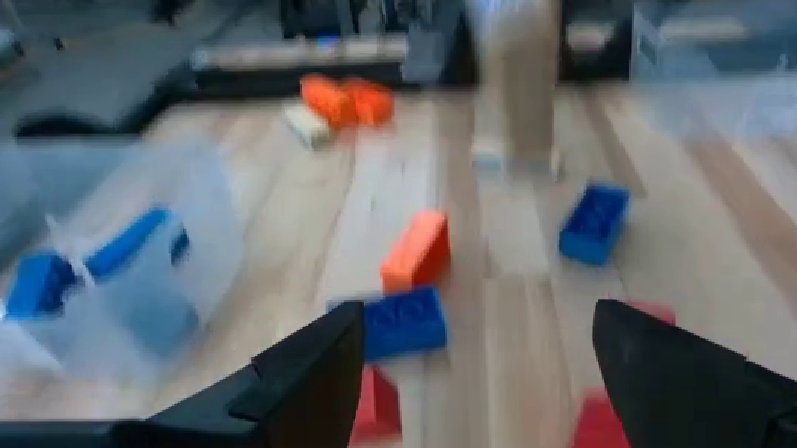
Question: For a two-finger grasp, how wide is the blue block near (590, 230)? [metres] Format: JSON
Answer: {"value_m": 0.034}

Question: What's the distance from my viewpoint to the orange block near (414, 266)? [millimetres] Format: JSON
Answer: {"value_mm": 294}

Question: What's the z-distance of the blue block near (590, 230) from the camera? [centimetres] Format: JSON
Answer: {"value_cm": 32.2}

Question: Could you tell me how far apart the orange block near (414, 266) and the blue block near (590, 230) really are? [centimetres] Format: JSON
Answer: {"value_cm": 12.1}

